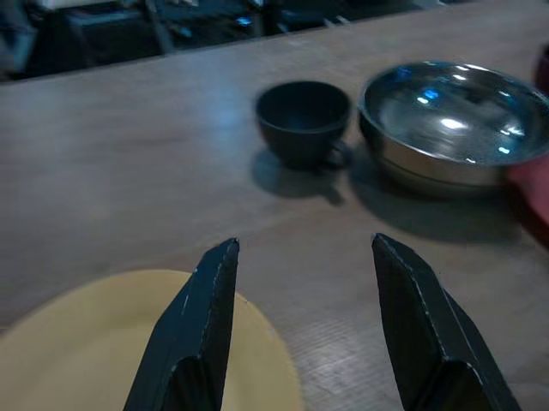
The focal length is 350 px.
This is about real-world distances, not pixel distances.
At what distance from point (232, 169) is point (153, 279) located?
0.139 meters

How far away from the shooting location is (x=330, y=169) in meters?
0.349

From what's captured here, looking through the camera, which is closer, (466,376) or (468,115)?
(466,376)

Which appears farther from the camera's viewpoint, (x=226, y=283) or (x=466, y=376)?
(x=226, y=283)

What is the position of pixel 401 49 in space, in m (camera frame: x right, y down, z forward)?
(0.182, -0.237, 0.542)

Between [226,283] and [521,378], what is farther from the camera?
[521,378]

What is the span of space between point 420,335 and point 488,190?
0.255 meters

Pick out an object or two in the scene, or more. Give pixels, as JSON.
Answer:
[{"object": "cup", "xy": [304, 122]}]

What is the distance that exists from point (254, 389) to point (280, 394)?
15mm

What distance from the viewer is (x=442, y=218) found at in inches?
11.76

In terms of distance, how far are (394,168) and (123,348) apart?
0.797 ft

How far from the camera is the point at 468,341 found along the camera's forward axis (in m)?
0.067

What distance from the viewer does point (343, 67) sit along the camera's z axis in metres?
0.507

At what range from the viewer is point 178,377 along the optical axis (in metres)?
0.063

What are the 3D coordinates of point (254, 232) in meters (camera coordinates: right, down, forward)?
(-0.023, 0.024, 0.300)

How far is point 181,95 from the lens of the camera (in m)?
0.476

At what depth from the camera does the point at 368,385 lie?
0.208 m

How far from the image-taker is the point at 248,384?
0.199 meters
